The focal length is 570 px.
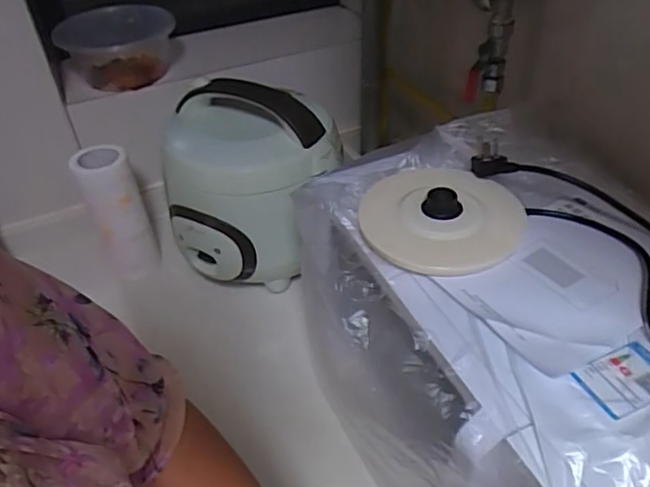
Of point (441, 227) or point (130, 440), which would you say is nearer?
point (130, 440)

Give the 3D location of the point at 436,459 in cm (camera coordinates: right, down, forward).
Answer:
(8.3, 16.1, 42.1)

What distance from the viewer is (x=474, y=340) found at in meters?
0.438

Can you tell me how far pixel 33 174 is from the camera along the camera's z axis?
2.740 feet

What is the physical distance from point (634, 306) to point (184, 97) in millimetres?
591

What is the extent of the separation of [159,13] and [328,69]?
0.268 m

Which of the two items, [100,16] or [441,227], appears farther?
[100,16]

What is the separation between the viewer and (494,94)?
66.0 cm

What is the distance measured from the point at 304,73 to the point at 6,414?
0.770 metres

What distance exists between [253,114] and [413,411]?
0.454 metres

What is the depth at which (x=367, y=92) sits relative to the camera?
3.038 feet

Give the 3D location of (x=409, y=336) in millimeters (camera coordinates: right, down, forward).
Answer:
(67, 74, 449)

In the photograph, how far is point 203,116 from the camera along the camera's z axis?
2.479 ft

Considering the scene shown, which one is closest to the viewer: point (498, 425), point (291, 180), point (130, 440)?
point (130, 440)

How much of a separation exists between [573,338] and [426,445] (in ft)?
0.452

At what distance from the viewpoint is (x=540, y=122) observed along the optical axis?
650 millimetres

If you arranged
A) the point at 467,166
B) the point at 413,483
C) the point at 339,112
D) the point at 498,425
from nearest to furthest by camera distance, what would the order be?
1. the point at 498,425
2. the point at 413,483
3. the point at 467,166
4. the point at 339,112

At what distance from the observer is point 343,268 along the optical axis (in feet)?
1.638

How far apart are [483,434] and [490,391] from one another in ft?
0.104

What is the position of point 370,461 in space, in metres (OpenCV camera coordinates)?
(0.045, 0.214, 0.556)

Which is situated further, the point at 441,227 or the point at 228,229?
the point at 228,229

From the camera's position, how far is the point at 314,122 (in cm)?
71.2

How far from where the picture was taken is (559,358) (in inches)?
16.50
